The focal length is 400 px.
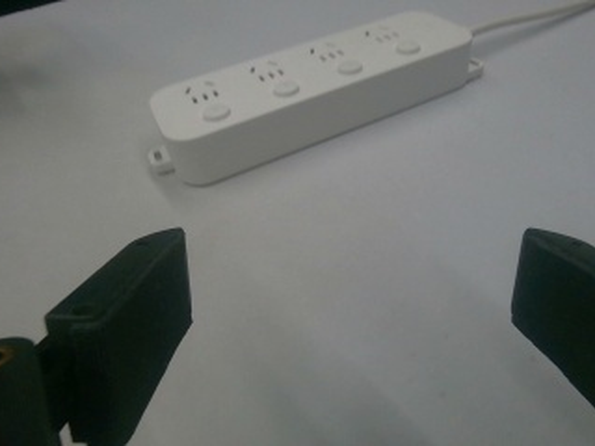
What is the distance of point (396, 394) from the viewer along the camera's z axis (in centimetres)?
13.8

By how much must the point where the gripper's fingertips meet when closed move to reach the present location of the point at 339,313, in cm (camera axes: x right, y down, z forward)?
(0.6, 2.8, 5.0)

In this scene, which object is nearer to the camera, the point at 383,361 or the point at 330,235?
the point at 383,361

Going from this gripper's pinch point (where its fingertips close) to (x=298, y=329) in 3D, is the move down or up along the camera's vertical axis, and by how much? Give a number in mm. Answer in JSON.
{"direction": "down", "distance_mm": 34}

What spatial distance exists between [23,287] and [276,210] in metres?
0.125

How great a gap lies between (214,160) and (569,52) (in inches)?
10.33

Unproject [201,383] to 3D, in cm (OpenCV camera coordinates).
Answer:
(-3.5, 5.9, 14.9)

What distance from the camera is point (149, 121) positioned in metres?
0.284

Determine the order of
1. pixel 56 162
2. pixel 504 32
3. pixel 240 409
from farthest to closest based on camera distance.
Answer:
pixel 504 32
pixel 56 162
pixel 240 409

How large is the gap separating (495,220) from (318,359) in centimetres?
10.5

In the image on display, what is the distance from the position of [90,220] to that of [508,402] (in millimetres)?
210

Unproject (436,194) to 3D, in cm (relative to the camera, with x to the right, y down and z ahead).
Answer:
(7.0, -1.5, 20.2)

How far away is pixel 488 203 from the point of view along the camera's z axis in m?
0.193

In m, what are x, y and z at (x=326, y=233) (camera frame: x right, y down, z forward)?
(0.014, 0.005, 0.193)

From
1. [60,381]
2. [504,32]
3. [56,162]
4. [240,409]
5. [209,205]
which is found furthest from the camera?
[504,32]

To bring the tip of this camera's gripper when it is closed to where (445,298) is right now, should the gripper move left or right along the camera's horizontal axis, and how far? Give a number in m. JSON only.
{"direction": "right", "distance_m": 0.048}

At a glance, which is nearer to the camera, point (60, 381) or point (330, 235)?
point (60, 381)

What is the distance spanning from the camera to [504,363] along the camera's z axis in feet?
0.461

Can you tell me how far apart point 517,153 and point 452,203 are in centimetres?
5.6

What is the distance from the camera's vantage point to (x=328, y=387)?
142 mm

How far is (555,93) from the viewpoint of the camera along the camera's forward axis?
9.85 inches

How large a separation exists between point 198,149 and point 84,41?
288 mm

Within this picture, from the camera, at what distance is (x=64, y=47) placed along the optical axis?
398 millimetres

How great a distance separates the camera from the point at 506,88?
10.29 inches

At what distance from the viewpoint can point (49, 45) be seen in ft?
1.334

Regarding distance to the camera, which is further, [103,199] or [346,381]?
[103,199]

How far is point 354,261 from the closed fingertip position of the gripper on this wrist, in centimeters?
7.0
